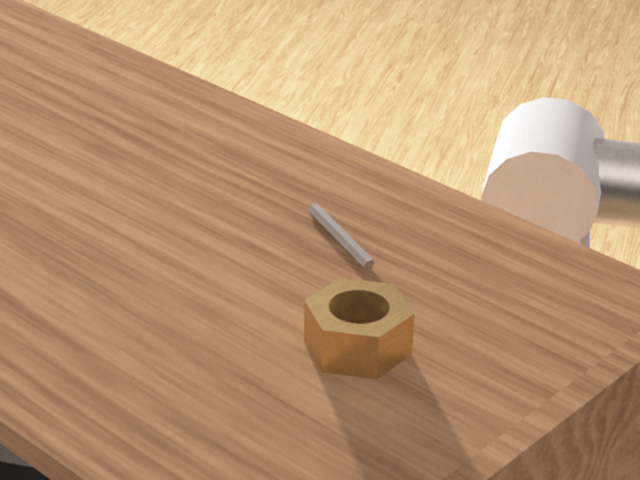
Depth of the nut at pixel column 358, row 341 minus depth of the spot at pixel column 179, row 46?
-339.7 cm

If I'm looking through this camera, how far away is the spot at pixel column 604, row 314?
52.8 cm

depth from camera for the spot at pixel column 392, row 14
408.9 cm

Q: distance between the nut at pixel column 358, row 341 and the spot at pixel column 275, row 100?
315.9 cm

